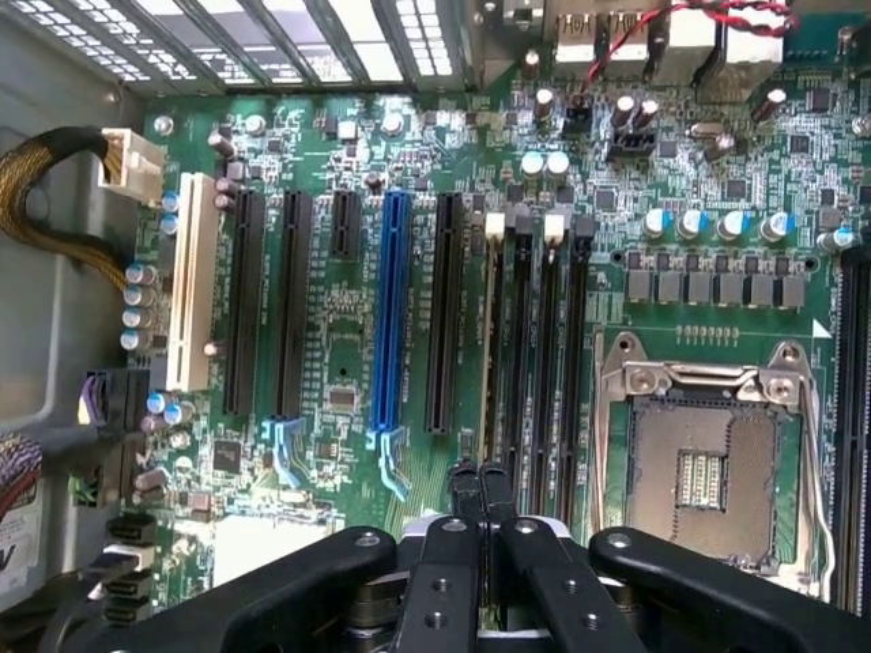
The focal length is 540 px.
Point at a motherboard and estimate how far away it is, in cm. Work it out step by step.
Pixel: (388, 289)
Edge pixels: (124, 339), (838, 329)
Span in pixels = √((838 - 124)² + (339 - 329)²) = 714 px
Real span ≈ 27.1 cm
Depth = focal length · real span / span in pixels = 540 · 27.1 / 714 = 20.5 cm
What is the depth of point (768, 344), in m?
0.189
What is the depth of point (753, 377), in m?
0.188
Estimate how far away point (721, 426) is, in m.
0.189
